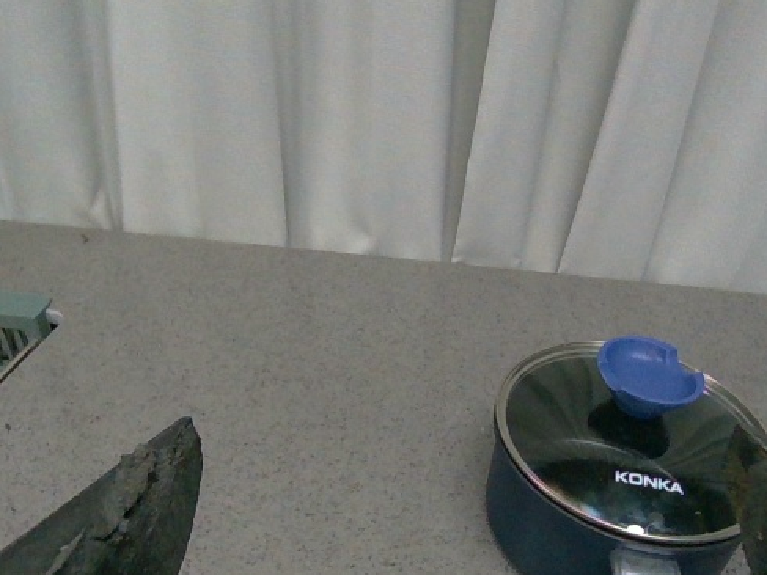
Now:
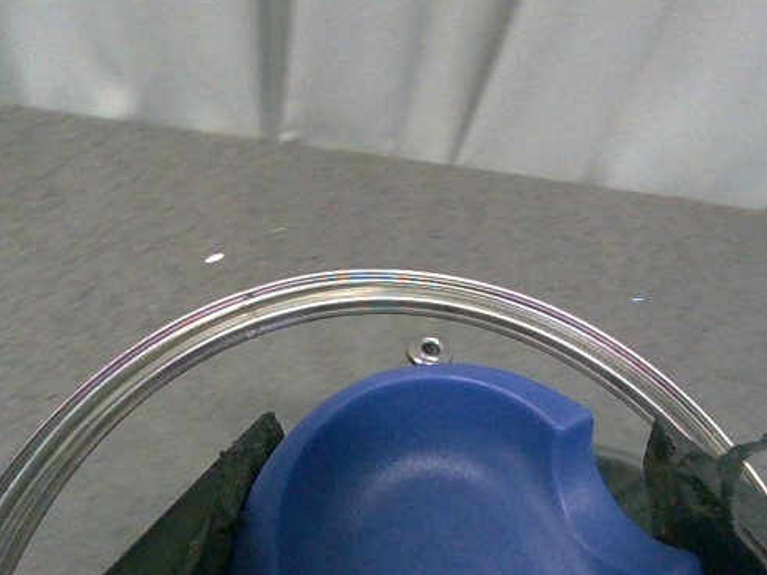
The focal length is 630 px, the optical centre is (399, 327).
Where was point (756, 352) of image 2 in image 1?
[761, 367]
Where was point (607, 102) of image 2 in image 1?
[648, 229]
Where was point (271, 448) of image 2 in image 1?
on the gripper
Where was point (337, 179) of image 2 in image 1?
[486, 281]
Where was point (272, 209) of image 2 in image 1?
[452, 295]
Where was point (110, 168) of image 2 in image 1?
[362, 277]
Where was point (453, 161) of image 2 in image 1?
[556, 270]
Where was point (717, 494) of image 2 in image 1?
on the gripper
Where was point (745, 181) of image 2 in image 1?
[754, 274]
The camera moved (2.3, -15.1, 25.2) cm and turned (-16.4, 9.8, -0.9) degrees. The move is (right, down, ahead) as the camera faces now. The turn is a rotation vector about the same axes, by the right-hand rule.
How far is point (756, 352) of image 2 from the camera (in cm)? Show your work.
Match in image 1: (761, 367)
Lens distortion: small
Corrected for the turn = (761, 367) rotated by (16.4, -9.8, 0.9) degrees = (635, 192)
Parallax in y = 192 - 352 = -160 px
Pixels from centre = 192 - 327 = -135 px
Depth = (focal length · move down - pixels from centre · move ahead) / parallax = (630 · (-15.1) - (-135) · 25.2) / (-160) = (-9513 - (-3402)) / (-160) = -6111 / (-160) = 38.2 cm
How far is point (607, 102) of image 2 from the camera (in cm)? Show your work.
Match in image 1: (648, 229)
Lens distortion: small
Corrected for the turn = (648, 229) rotated by (16.4, -9.8, 0.9) degrees = (549, 44)
Parallax in x = 549 - 607 = -58 px
Pixels from centre = 549 - 399 = 150 px
Depth = (focal length · move right - pixels from centre · move ahead) / parallax = (630 · 2.3 - 150 · 25.2) / (-58) = (1449 - 3780) / (-58) = -2331 / (-58) = 40.2 cm
